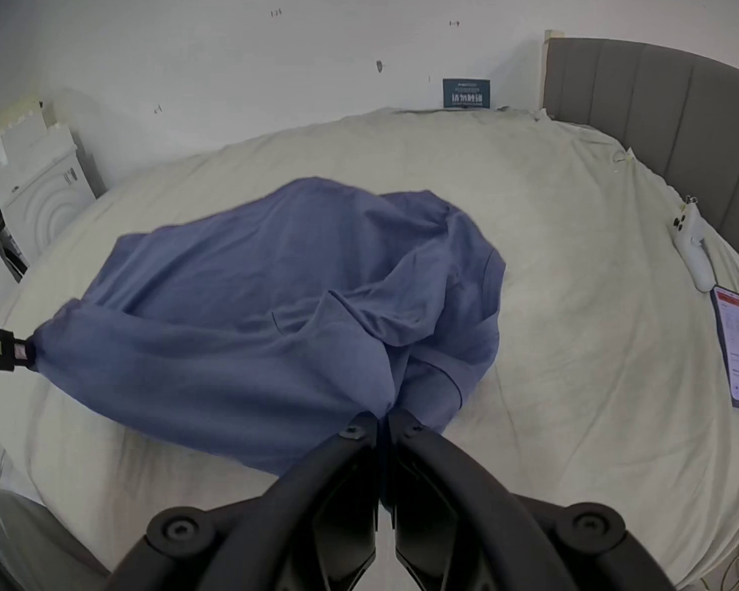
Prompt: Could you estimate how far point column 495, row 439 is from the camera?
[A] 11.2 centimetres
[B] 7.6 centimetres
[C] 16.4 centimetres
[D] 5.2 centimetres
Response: [C] 16.4 centimetres

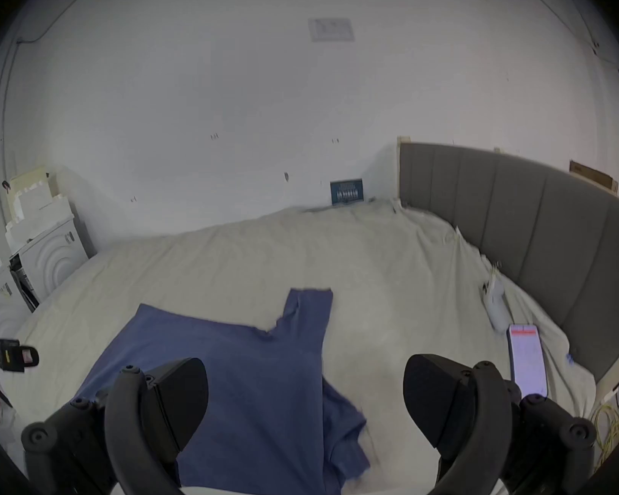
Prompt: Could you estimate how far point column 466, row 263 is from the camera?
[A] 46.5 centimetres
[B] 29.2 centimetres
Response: [A] 46.5 centimetres

